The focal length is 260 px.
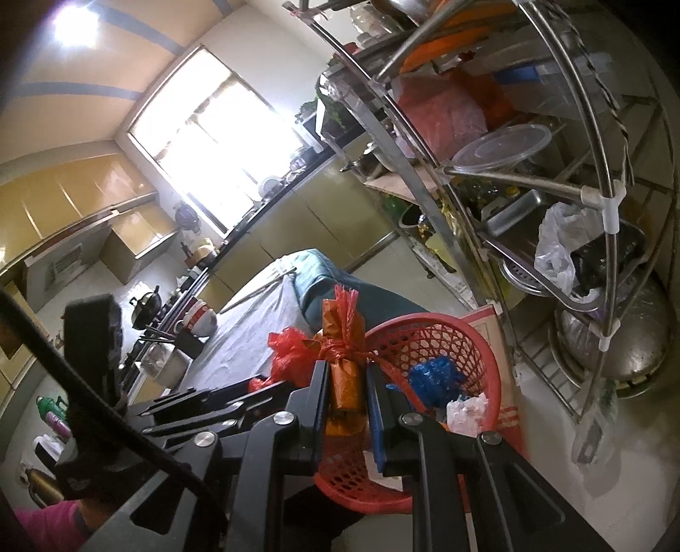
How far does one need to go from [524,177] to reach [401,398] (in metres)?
0.269

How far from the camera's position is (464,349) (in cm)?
28.1

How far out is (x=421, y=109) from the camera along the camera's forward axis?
409 mm

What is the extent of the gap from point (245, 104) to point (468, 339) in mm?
2457

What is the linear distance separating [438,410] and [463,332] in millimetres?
108

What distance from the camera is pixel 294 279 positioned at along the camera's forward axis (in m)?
0.574

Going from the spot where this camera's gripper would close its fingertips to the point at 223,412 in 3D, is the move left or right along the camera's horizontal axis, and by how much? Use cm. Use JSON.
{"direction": "left", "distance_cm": 6.9}

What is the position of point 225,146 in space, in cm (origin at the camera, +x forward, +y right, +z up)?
(186.2, -105.0, 136.1)

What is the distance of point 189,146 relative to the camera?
1.787 meters

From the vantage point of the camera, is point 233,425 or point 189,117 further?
point 189,117

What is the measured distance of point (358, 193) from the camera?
5.282ft

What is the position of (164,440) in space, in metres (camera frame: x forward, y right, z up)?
(0.094, -0.090, -0.071)

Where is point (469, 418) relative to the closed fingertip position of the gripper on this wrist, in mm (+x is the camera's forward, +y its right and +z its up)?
(85, 121, -79)

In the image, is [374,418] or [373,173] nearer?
[374,418]

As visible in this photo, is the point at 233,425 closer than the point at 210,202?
Yes

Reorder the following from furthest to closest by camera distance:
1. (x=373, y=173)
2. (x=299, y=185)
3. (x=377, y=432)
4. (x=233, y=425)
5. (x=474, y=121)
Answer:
(x=299, y=185) → (x=373, y=173) → (x=474, y=121) → (x=233, y=425) → (x=377, y=432)

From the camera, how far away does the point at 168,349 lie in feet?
2.467

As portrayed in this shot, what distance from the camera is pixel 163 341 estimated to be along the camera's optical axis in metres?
0.733

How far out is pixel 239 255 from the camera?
5.758 ft

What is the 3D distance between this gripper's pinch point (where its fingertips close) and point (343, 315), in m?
0.029

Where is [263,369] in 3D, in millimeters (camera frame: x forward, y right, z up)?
(365, -118, -103)

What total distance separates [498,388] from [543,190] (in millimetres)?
199

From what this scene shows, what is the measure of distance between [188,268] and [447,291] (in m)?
2.251

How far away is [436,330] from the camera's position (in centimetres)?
30.8

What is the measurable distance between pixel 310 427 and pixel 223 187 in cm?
250.1

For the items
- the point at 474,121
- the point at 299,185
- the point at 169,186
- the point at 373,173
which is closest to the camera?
the point at 474,121

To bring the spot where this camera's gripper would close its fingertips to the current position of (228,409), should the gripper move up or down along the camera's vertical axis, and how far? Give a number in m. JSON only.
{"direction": "down", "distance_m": 0.027}
